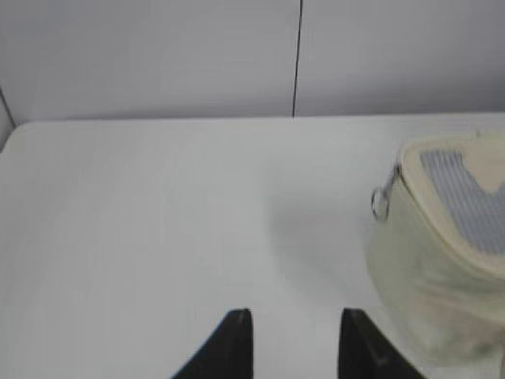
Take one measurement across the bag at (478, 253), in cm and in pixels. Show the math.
True size ≈ 20.1 cm
Endpoints: (478, 131), (478, 360)
Size in pixels = 360 − 131 = 229 px
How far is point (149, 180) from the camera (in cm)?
56.4
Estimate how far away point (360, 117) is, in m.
0.692
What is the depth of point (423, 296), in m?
0.376
